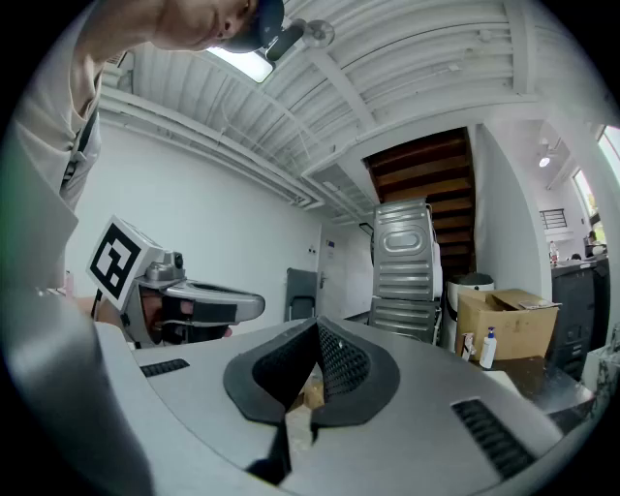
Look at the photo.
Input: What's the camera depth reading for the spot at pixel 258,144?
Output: ~1.64 m
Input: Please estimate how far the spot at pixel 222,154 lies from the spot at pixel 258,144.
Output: ~0.48 m
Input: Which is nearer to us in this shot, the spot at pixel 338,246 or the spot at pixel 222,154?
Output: The spot at pixel 222,154
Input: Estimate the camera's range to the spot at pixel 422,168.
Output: ~1.37 m
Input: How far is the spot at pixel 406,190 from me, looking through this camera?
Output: ~1.70 m
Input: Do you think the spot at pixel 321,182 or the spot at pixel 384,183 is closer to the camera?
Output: The spot at pixel 384,183
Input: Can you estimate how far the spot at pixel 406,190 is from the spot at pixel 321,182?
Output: ~1.21 m
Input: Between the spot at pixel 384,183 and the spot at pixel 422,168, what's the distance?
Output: ~0.52 m
